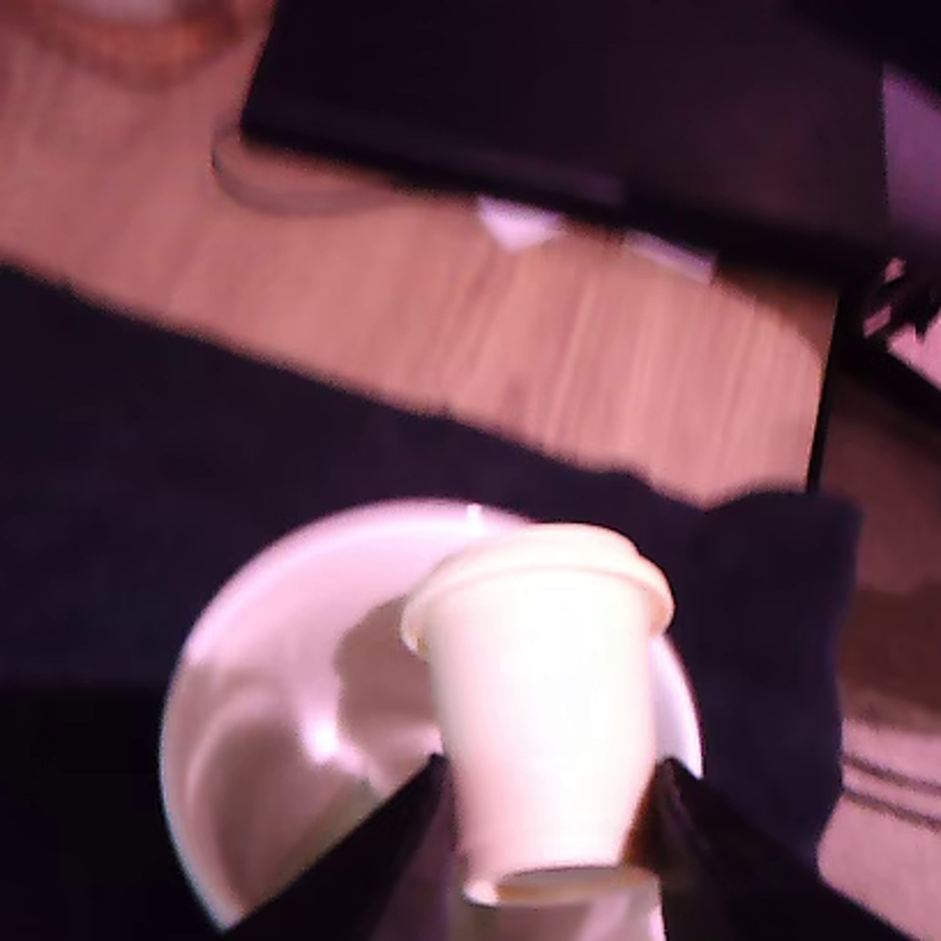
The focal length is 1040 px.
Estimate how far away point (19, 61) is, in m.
0.325
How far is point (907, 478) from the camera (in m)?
1.355
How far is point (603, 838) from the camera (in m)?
0.112
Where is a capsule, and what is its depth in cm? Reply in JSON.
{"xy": [545, 709], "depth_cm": 11.7}
